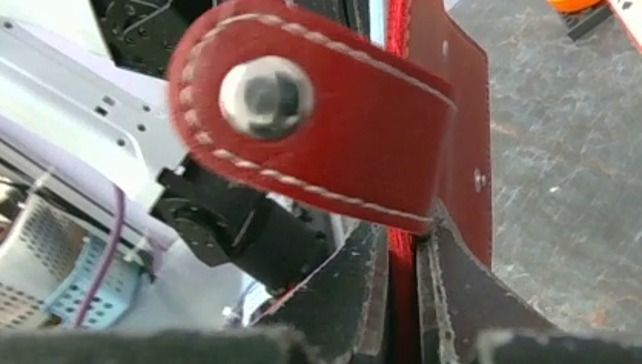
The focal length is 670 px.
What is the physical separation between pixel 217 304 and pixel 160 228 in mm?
241

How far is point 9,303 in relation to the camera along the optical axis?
2.721ft

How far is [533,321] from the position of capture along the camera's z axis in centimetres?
8.0

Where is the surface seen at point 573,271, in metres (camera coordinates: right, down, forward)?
(0.141, 0.050, 0.358)

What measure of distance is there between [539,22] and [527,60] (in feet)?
0.161

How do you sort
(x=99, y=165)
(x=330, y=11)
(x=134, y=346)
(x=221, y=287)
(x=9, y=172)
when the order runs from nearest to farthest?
(x=134, y=346) → (x=330, y=11) → (x=99, y=165) → (x=221, y=287) → (x=9, y=172)

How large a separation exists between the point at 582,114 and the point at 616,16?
0.261ft

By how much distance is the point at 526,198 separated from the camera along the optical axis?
0.425m

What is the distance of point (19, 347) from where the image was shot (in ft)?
0.122

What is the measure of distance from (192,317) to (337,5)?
55.8cm

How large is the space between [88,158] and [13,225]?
39.3 centimetres

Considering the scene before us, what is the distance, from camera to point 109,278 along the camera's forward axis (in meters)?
0.878

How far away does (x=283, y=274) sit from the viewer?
560 millimetres

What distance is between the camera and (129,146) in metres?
0.500

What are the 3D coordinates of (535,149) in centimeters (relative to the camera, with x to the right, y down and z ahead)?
(15.1, -2.2, 45.1)

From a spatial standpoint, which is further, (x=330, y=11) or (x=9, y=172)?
(x=9, y=172)

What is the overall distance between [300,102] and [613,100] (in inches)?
15.01

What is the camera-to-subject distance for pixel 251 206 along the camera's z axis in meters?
0.532

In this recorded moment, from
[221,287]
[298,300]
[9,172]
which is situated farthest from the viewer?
[9,172]

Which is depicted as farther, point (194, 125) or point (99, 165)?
point (99, 165)

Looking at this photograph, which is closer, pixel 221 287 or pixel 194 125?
pixel 194 125

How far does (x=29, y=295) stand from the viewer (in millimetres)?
826

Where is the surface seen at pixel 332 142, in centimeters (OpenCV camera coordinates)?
(0.2, -0.6, 9.6)
